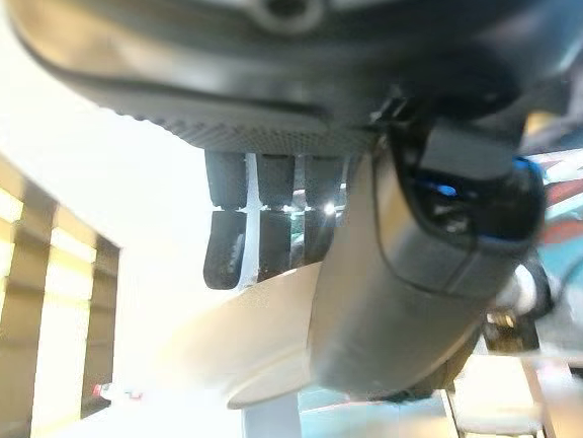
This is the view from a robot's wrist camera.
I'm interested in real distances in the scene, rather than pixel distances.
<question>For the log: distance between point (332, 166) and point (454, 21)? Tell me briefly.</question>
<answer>Just about 2.5 inches.</answer>
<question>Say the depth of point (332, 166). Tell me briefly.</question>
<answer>4.2 inches.</answer>
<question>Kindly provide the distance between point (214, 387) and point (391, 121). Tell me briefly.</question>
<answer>Best guess: 4.3 inches.</answer>
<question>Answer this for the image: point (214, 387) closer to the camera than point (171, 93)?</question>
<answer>no</answer>
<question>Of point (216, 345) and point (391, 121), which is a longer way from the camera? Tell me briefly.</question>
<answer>Point (216, 345) is the more distant one.</answer>
